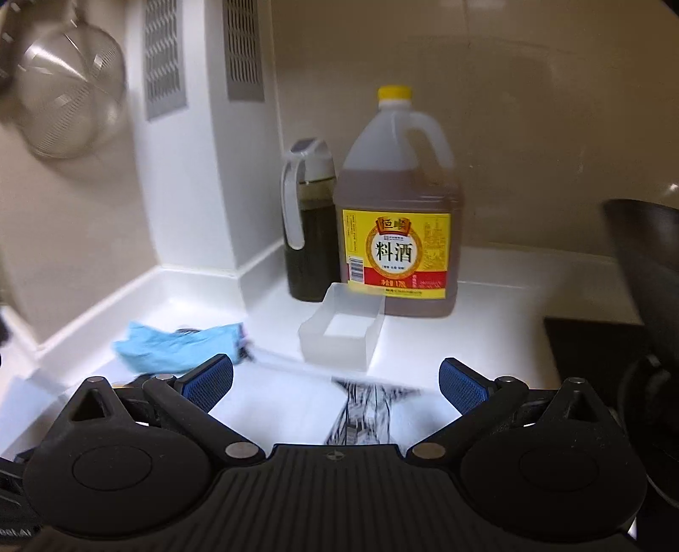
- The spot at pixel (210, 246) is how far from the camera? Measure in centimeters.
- The spot at pixel (210, 246) appears at a camera distance of 36.8 centimeters.
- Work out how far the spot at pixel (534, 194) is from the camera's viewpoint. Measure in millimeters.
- Relative to the camera, the spot at pixel (534, 194) sits at a depth of 354 millimeters.
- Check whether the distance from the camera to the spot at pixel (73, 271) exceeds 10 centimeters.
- Yes
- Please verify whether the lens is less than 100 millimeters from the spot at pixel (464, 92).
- No
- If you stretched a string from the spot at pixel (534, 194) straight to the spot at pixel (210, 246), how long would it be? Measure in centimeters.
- Straight-line distance, the spot at pixel (534, 194) to the spot at pixel (210, 246): 42.5 centimeters.
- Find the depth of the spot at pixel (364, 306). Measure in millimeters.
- From the viewpoint of this photo, the spot at pixel (364, 306) is 356 millimeters away.
